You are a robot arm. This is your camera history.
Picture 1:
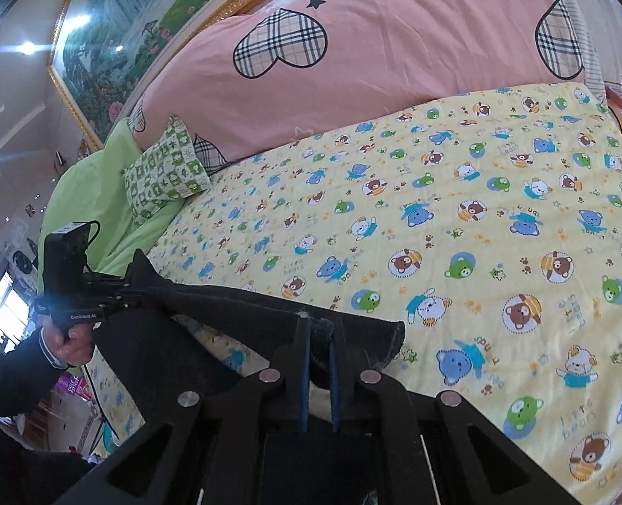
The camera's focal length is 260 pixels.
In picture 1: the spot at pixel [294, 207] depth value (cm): 38.9
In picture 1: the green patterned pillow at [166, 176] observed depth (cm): 64.4
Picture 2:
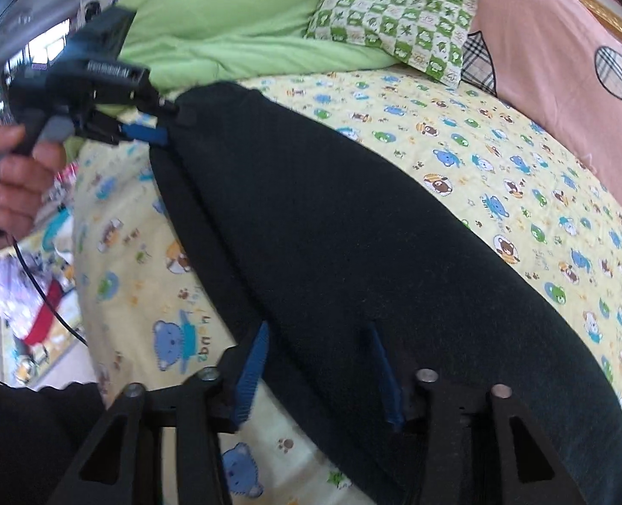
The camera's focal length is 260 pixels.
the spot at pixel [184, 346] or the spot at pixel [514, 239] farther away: spot at pixel [514, 239]
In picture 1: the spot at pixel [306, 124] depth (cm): 50.4
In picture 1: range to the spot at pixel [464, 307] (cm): 16.6
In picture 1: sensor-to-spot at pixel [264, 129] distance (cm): 54.5
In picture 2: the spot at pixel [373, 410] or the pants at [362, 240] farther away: pants at [362, 240]
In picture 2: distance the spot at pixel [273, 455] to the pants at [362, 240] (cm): 13.1
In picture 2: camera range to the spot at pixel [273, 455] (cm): 10.0
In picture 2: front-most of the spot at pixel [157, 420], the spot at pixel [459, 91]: spot at pixel [157, 420]
